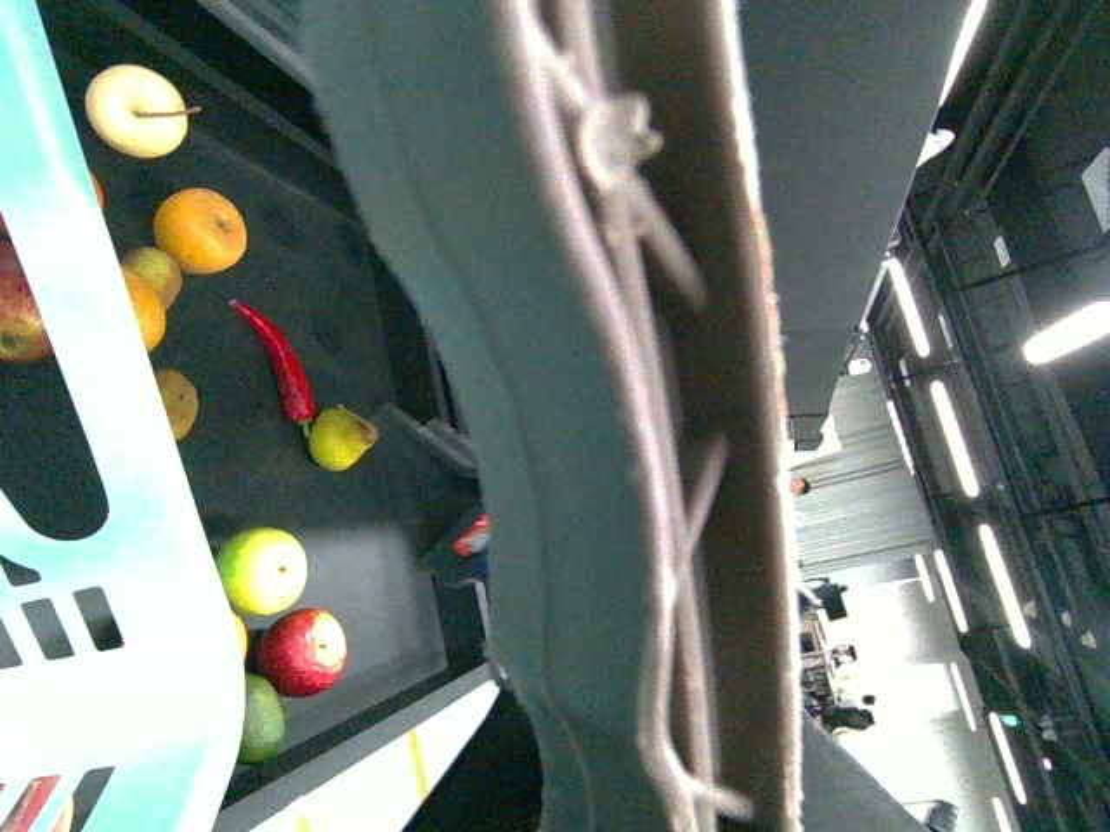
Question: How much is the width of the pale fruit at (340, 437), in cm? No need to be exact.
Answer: 6 cm

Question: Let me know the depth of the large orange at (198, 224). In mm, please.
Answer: 626 mm

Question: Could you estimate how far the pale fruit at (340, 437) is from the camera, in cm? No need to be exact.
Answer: 76 cm

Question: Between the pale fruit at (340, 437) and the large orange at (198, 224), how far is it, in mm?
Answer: 256 mm

